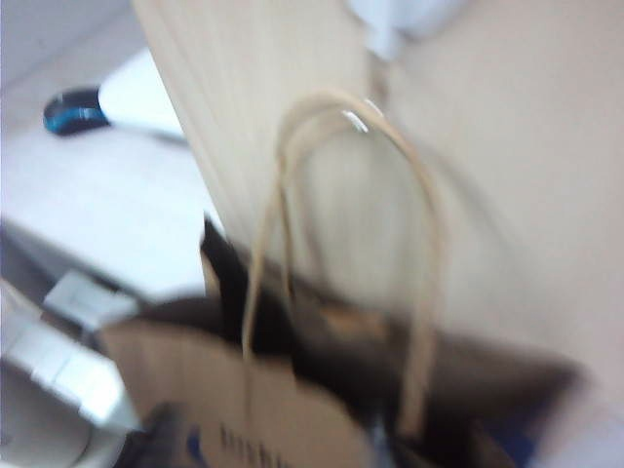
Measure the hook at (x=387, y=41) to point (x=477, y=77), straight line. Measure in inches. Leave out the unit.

1.0

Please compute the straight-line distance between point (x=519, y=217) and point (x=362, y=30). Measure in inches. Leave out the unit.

2.9

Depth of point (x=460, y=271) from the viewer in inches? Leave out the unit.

6.7

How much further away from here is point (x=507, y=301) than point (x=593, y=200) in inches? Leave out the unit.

1.9

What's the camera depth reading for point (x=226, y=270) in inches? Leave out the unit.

9.1

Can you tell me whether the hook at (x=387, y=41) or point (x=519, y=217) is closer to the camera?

hook at (x=387, y=41)

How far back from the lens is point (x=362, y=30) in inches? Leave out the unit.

4.5

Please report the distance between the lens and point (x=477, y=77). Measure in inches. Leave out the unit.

4.4

